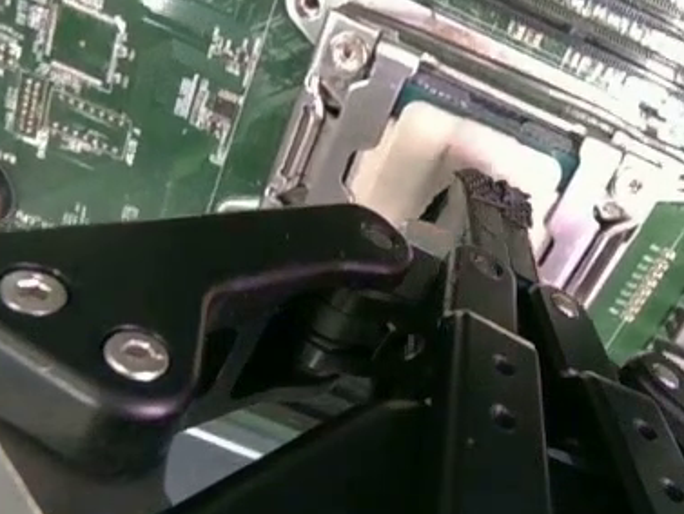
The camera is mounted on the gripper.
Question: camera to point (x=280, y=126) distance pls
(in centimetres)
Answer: 17.1 centimetres

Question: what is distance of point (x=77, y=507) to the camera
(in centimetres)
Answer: 6.8 centimetres

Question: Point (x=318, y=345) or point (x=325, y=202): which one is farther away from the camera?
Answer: point (x=325, y=202)

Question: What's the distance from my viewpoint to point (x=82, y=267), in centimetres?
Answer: 8.0 centimetres

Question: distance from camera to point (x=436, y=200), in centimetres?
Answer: 16.2 centimetres

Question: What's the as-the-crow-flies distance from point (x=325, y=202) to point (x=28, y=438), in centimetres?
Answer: 10.5 centimetres

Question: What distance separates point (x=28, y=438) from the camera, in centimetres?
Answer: 7.1 centimetres

